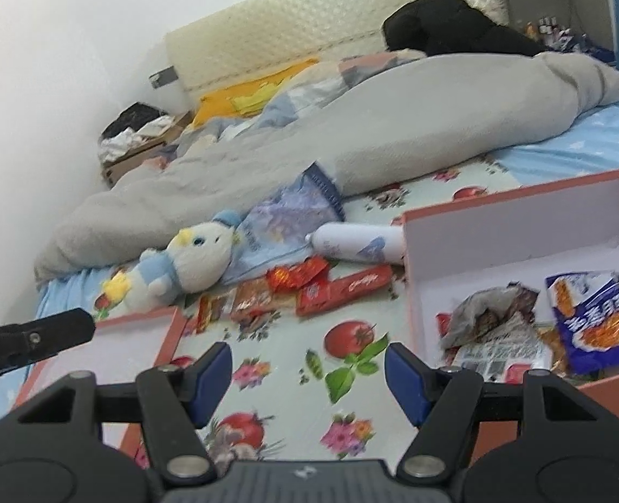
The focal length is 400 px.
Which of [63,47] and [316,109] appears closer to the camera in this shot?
[316,109]

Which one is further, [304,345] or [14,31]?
[14,31]

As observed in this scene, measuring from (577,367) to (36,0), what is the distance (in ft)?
8.347

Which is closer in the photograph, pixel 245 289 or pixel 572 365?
pixel 572 365

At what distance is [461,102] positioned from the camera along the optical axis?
82.6 cm

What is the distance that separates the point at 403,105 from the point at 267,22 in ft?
4.379

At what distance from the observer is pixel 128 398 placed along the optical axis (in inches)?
3.20

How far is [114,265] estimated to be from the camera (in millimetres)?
933

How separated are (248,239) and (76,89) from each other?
1.814 meters

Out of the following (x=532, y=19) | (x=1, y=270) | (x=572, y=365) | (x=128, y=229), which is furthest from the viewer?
(x=532, y=19)

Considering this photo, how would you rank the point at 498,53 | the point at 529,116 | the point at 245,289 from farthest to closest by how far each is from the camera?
the point at 498,53, the point at 529,116, the point at 245,289

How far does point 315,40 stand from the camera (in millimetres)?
1875

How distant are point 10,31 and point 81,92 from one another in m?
0.605

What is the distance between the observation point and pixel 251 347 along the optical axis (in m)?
0.564

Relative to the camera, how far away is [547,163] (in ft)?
2.248

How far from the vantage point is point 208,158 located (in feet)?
3.391

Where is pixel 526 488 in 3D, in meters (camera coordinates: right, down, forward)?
(0.033, 0.036, 0.046)

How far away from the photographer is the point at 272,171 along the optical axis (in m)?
0.863

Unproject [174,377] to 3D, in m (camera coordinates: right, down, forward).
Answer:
(-0.033, 0.031, 0.091)

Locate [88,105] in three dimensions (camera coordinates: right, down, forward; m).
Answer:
(-1.232, -0.815, 1.892)

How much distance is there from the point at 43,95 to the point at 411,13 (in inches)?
66.27

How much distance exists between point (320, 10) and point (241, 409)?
6.427 ft

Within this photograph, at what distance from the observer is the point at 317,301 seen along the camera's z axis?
1.917ft
